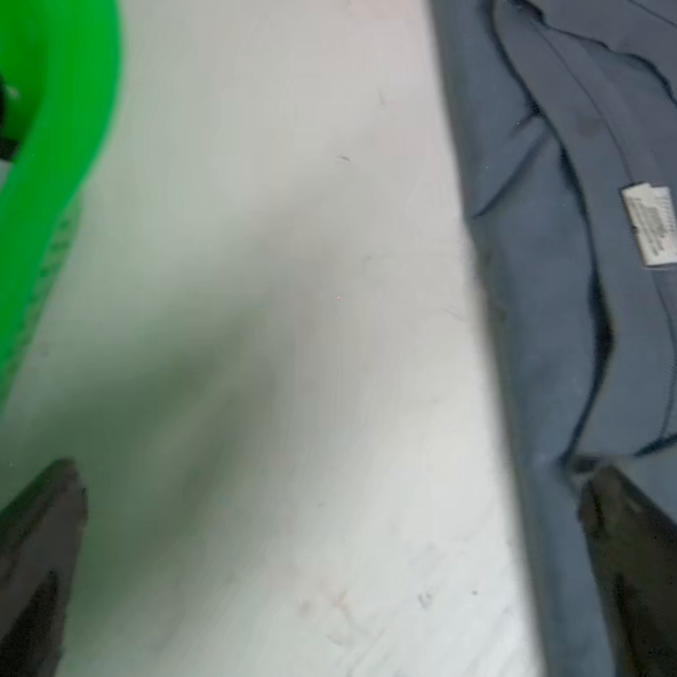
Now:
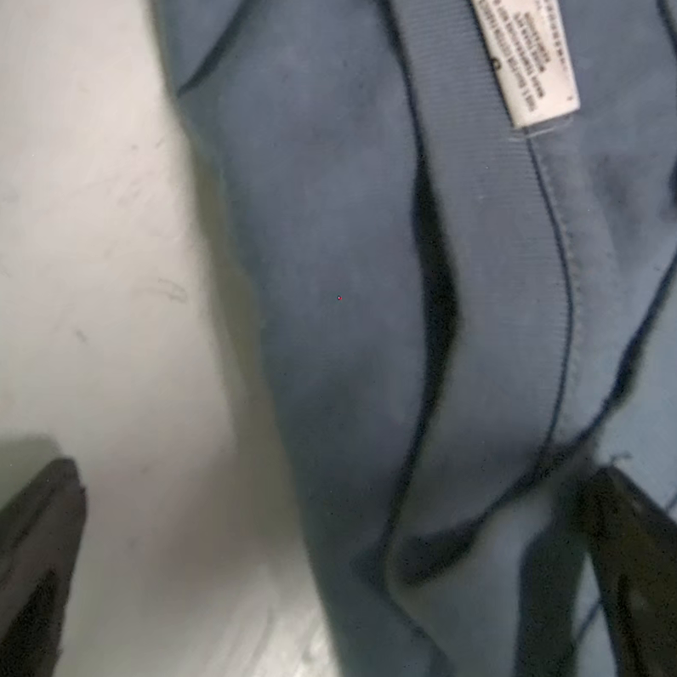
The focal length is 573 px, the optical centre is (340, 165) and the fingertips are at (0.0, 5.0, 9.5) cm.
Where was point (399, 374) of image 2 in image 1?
[579, 367]
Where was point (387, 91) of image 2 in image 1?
[578, 233]
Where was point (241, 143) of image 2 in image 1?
[503, 242]
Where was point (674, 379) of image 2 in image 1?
out of view
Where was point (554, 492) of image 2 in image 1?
[669, 457]
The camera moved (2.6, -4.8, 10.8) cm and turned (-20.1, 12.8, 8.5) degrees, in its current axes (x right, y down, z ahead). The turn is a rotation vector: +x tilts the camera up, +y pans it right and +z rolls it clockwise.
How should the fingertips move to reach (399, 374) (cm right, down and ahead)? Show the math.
Same point in image 1: (579, 367)
Lens distortion: small
Corrected for the turn = (579, 367) rotated by (20.1, -12.8, -8.5) degrees = (441, 128)
Disparity in y = 128 - 374 = -246 px
Pixels from centre = 128 - 165 = -37 px
Depth = (focal length × move down - pixels from centre × move ahead) / disparity = (573 × (-4.8) - (-37) × 10.8) / (-246) = (-2750.4 - (-399.6)) / (-246) = -2350.8 / (-246) = 9.6 cm
Right of the camera ≈ 1.0 cm
Down from the camera ≈ 3.3 cm
From the fingertips = (right, down, depth) - fingertips = (1.0, 3.3, 9.6) - (0.0, 5.0, 9.5) = (1.0, -1.7, 0.1) cm
Between the fingers? maybe
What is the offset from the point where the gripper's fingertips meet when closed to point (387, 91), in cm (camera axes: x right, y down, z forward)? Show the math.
Same point in image 1: (578, 233)
Lens distortion: small, but non-square pixels can throw off triangulation
Depth by eye ≈ 9.9 cm
Right of the camera = (x - centre x) × depth / focal length = (387 - 340) × 9.9 / 573 = 0.8 cm
Down from the camera = (y - centre y) × depth / focal length = (91 - 165) × 9.9 / 573 = -1.3 cm
From the fingertips = (right, down, depth) - fingertips = (0.8, -1.3, 9.9) - (0.0, 5.0, 9.5) = (0.8, -6.3, 0.4) cm
Between the fingers? no
